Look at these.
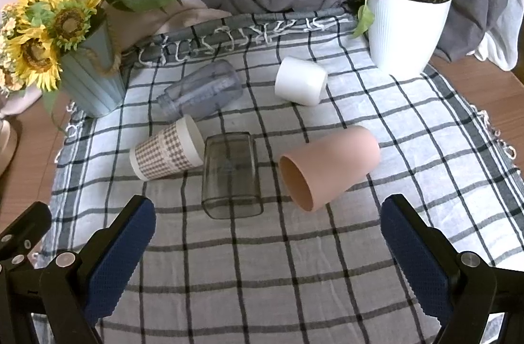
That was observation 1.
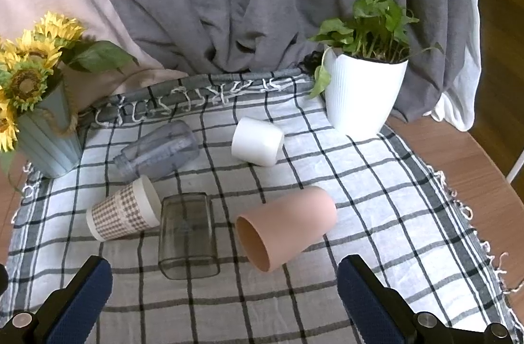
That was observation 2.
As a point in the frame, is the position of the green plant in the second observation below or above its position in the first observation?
Below.
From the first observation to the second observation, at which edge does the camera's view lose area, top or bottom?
Bottom.
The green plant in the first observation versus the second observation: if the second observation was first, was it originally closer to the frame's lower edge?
Yes.
